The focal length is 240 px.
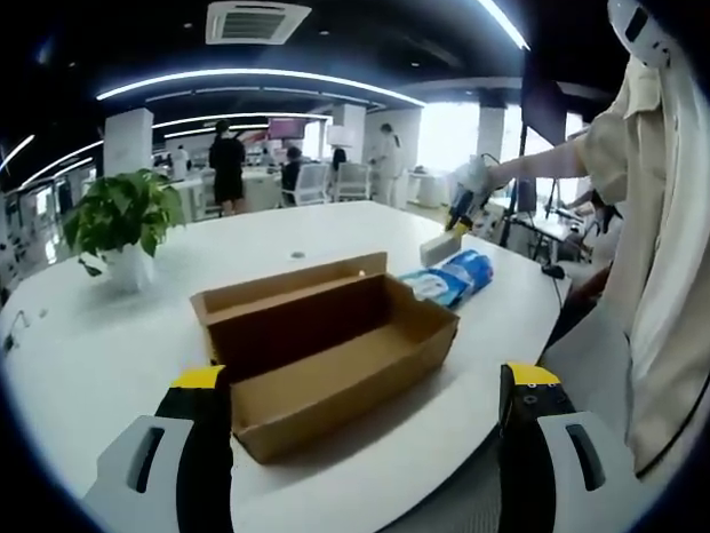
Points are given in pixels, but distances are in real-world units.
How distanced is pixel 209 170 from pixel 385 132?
2.636m

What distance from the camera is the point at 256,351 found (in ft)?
0.972

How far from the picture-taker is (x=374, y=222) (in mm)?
1006

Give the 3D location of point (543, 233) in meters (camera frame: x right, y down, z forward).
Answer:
(0.766, -0.130, 0.758)

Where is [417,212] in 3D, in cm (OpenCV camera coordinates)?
(120.4, -104.4, 446.0)

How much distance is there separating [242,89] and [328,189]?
11.512ft

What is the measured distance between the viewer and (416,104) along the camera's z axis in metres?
4.776

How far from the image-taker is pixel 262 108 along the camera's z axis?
16.696 ft

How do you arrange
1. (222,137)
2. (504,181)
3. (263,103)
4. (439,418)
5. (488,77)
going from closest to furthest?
(439,418) → (504,181) → (222,137) → (488,77) → (263,103)

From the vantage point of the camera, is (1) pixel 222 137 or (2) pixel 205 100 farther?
(2) pixel 205 100

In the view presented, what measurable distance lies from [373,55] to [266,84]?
2302 mm

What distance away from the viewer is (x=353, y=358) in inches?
13.30

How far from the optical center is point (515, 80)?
239.4cm

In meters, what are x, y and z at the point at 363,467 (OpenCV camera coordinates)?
(0.005, 0.211, 0.189)

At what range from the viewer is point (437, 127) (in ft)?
15.449

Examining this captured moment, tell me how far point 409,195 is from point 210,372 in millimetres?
5296

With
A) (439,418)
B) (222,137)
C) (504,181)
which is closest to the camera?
(439,418)

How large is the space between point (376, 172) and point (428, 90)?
2693mm

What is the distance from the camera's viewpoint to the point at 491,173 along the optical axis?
0.454 m

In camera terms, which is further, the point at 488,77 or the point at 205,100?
the point at 205,100

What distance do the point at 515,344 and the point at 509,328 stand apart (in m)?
0.048

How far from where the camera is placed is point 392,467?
0.188 m
